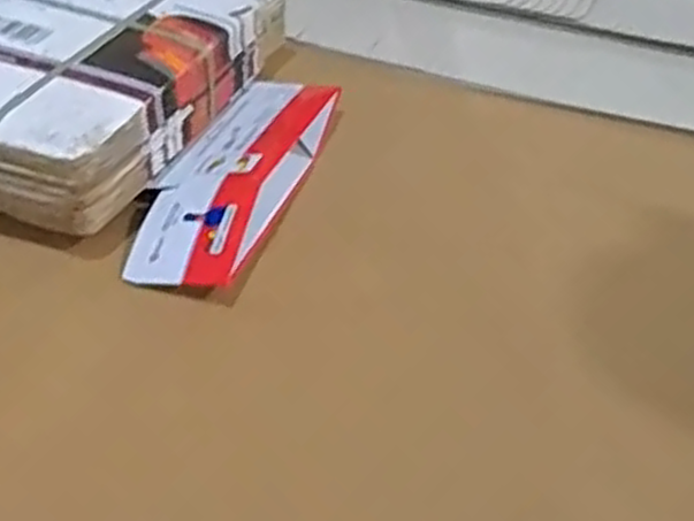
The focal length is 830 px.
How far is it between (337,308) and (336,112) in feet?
0.846

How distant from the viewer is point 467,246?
0.847m

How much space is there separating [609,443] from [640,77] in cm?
54.6

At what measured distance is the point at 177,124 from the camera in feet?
2.795

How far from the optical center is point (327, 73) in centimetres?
104.3

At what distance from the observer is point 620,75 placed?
41.21 inches

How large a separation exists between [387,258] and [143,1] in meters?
0.404

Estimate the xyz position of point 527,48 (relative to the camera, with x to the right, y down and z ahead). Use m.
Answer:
(0.244, -0.286, 1.092)

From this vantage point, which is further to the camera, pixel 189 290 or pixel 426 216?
pixel 426 216

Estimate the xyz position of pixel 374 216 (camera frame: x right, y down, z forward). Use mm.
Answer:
(29, -47, 874)

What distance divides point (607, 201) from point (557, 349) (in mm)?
173

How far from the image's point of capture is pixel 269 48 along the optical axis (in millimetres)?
1052

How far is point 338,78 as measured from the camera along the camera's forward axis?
3.374 ft

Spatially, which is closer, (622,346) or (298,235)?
(622,346)

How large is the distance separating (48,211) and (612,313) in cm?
52.6

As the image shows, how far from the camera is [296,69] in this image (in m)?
1.048

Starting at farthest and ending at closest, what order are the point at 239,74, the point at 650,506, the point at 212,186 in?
the point at 239,74, the point at 212,186, the point at 650,506

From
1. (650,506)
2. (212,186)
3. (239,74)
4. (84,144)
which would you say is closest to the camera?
(650,506)

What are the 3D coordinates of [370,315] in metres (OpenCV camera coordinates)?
(0.023, 0.055, 0.828)

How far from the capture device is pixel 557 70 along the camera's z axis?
1.061 m

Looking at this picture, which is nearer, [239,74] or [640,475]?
[640,475]

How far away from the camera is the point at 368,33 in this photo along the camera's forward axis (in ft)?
3.645

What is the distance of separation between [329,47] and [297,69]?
0.238 ft
